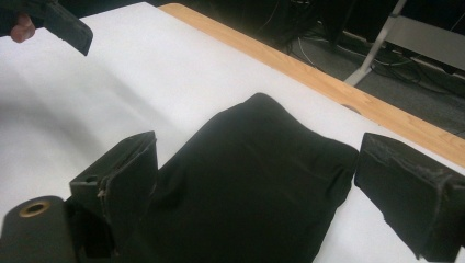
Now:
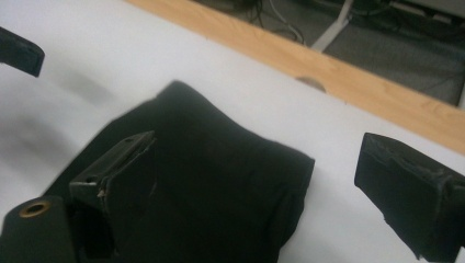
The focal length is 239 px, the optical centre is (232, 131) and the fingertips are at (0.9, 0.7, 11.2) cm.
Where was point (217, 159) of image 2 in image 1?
[292, 147]
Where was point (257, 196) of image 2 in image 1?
[321, 172]
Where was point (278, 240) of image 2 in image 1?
[336, 201]
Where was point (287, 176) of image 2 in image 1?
[342, 161]
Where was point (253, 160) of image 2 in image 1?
[318, 149]
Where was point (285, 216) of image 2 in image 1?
[342, 186]
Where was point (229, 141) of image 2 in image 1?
[301, 136]
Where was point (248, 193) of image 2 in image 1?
[314, 170]
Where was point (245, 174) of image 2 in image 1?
[312, 158]
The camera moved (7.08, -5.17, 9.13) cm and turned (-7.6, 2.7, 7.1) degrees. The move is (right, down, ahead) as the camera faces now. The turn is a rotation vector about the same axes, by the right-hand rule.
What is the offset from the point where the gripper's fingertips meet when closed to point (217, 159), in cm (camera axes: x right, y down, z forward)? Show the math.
Same point in image 1: (292, 147)
Lens distortion: small
Without the rotation = (292, 147) rotated by (7.6, -2.7, -7.1) degrees = (280, 109)
Shift in x = 280 - 217 = 63 px
Pixels from centre = 280 - 232 = 48 px
Depth = (focal length · move right - pixels from centre · move ahead) / shift = (239 · 7.08 - 48 · 9.13) / 63 = (1692.12 - 438.24) / 63 = 1253.88 / 63 = 19.9 cm
Right of the camera = (x - centre x) · depth / focal length = (217 - 232) · 19.9 / 239 = -1.2 cm
Down from the camera = (y - centre y) · depth / focal length = (159 - 131) · 19.9 / 239 = 2.3 cm
From the fingertips = (right, down, depth) - fingertips = (-1.2, 2.3, 19.9) - (0.9, 0.7, 11.2) = (-2.1, 1.6, 8.7) cm
Would the fingertips close on that exact spot? no
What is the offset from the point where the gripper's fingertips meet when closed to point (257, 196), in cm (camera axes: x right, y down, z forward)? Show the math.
Same point in image 1: (321, 172)
Lens distortion: small
Without the rotation = (321, 172) rotated by (7.6, -2.7, -7.1) degrees = (310, 129)
Shift in y = 129 - 196 = -67 px
Pixels from centre = 129 - 131 = -2 px
Depth = (focal length · move down - pixels from centre · move ahead) / shift = (239 · (-5.17) - (-2) · 9.13) / (-67) = (-1235.63 - (-18.26)) / (-67) = -1217.37 / (-67) = 18.2 cm
Right of the camera = (x - centre x) · depth / focal length = (257 - 232) · 18.2 / 239 = 1.9 cm
Down from the camera = (y - centre y) · depth / focal length = (196 - 131) · 18.2 / 239 = 4.9 cm
From the fingertips = (right, down, depth) - fingertips = (1.9, 4.9, 18.2) - (0.9, 0.7, 11.2) = (1.0, 4.2, 7.0) cm
Would the fingertips close on that exact spot? no
